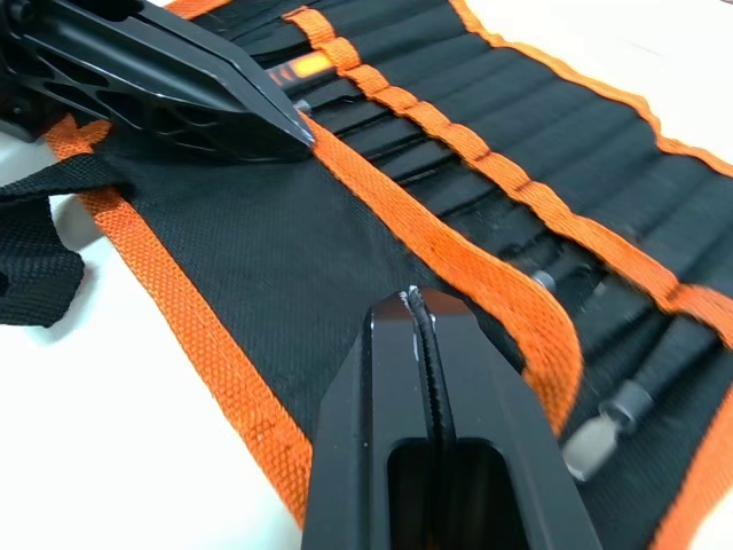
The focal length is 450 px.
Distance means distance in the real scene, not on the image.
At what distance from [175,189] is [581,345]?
111 millimetres

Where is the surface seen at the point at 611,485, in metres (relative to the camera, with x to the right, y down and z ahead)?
(0.045, 0.039, 0.081)

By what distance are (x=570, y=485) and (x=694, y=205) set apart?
0.11 m

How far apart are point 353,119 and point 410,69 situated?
0.122 feet

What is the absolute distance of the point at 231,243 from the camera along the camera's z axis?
0.376 feet

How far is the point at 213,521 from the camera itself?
0.08 metres

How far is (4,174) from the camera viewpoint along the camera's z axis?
0.406 ft

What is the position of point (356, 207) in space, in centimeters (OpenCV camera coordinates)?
(-0.3, -1.8, 12.4)

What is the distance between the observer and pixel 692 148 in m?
0.15

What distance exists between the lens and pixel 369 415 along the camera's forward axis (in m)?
0.06

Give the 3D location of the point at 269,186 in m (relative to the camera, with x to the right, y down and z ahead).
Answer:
(-0.028, -0.025, 0.128)

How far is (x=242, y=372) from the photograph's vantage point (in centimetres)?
9.5

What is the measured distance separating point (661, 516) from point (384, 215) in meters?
0.09

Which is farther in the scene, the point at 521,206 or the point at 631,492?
the point at 521,206

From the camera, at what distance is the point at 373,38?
0.17 meters

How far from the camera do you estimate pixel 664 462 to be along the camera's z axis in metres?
0.08

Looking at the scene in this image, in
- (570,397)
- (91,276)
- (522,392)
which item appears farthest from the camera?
(91,276)

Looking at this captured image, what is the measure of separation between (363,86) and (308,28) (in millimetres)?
35

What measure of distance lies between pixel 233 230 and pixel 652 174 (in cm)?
12.7

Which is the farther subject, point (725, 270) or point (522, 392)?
point (725, 270)

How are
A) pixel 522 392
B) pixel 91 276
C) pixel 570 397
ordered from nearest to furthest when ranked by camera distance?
pixel 522 392 → pixel 570 397 → pixel 91 276

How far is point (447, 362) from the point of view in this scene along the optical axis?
0.221 feet

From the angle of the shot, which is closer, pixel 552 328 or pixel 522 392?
pixel 522 392
